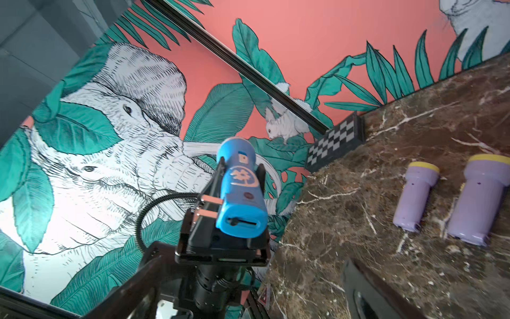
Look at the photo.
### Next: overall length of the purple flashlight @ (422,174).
~4.8 in

